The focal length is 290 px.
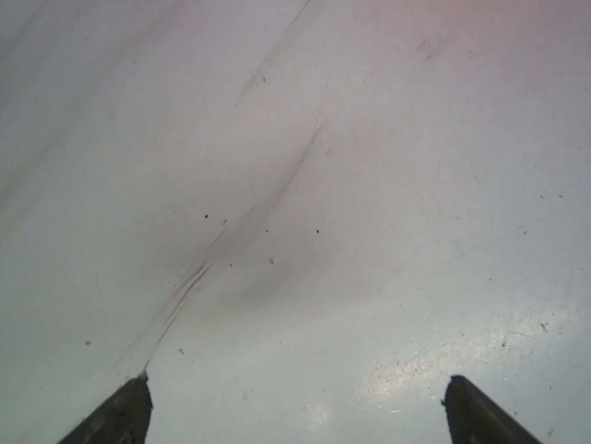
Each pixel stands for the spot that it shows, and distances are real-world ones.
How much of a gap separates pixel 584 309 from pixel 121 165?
0.276 metres

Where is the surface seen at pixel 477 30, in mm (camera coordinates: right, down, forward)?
(104, -103, 172)

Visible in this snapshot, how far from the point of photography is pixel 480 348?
171 mm

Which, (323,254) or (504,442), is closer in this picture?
(504,442)

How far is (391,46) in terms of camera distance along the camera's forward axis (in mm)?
171

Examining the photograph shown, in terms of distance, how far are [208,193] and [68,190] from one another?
8.3cm

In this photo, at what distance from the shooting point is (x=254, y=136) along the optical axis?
0.170 metres

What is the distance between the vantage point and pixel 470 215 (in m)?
0.171

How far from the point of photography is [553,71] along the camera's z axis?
0.563ft

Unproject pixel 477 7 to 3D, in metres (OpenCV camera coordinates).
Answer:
(0.104, -0.116, 0.172)

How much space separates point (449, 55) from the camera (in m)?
0.171

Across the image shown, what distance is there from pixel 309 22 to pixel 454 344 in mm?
192

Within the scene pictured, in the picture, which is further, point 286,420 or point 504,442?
point 286,420

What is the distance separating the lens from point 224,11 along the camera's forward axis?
0.170 meters

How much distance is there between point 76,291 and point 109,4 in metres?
0.159

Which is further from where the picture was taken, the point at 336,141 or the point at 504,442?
the point at 336,141

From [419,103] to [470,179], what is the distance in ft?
0.164

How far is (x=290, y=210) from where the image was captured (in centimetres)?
17.0

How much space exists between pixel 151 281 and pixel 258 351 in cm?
7.3

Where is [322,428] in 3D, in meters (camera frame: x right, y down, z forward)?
(0.015, 0.111, 0.170)

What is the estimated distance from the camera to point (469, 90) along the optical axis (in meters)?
0.171
